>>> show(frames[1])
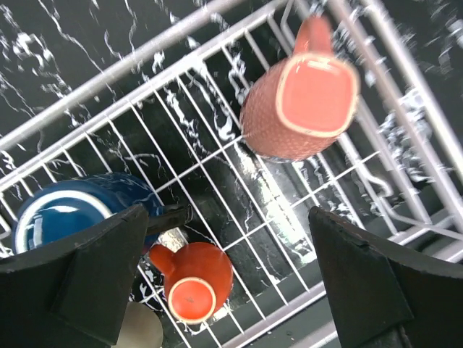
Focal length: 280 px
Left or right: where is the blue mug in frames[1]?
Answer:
Left
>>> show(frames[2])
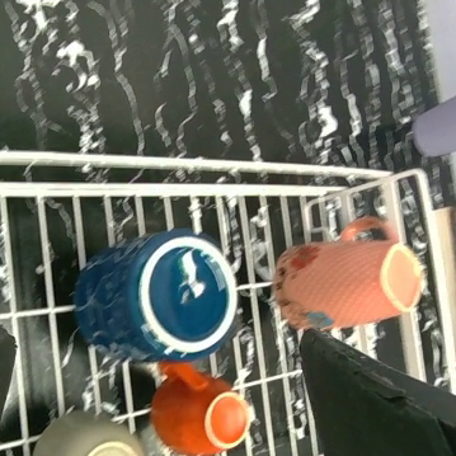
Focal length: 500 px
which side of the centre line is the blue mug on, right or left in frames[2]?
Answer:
Left
